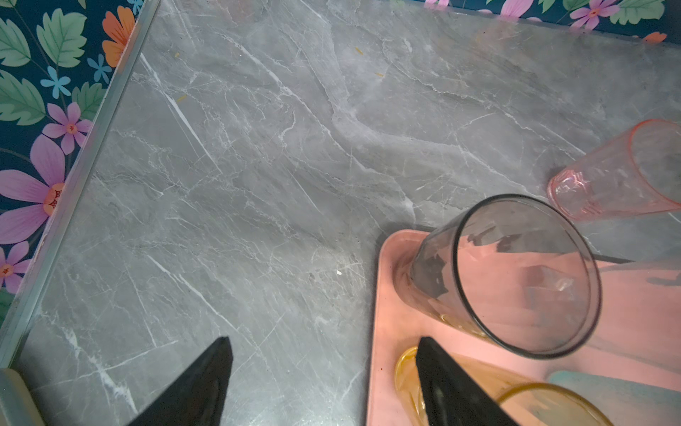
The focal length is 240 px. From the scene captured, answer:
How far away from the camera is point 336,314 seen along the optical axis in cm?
25.4

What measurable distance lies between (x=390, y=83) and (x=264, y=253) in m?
0.274

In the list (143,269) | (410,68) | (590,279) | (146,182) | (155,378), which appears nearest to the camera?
(590,279)

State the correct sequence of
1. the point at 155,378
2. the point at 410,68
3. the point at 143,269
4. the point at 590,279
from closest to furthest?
the point at 590,279 < the point at 155,378 < the point at 143,269 < the point at 410,68

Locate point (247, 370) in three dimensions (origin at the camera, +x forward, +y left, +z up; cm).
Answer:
(23.7, 8.0, -14.4)

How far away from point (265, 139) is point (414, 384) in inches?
11.76

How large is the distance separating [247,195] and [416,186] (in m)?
0.207

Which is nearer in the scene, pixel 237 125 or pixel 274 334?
pixel 274 334

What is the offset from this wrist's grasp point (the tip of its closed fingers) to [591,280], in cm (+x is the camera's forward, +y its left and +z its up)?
(3.8, -14.8, 1.7)

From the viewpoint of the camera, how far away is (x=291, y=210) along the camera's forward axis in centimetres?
28.1

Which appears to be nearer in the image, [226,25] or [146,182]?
[146,182]

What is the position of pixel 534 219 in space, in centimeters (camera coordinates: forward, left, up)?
(14.6, -12.7, -0.3)

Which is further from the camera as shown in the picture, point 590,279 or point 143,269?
point 143,269

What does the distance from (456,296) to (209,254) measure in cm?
24.1

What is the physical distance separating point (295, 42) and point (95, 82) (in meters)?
0.299

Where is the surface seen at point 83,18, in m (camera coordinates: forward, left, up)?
(0.323, 0.330, 0.250)

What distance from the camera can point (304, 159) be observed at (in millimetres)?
299

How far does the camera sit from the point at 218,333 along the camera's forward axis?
0.244m

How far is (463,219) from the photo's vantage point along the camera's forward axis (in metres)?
0.136

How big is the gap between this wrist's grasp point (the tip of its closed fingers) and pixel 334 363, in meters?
0.174

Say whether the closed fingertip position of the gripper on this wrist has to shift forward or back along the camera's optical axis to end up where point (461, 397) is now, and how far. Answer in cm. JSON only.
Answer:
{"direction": "back", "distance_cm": 2.9}

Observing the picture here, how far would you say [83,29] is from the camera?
325 mm

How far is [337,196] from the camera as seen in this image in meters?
0.289

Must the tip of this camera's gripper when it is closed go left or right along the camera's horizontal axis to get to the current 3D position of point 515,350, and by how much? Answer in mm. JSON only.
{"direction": "right", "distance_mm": 95}

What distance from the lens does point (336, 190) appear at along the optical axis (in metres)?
0.291

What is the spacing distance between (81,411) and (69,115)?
0.334 meters

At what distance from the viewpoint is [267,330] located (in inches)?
9.72
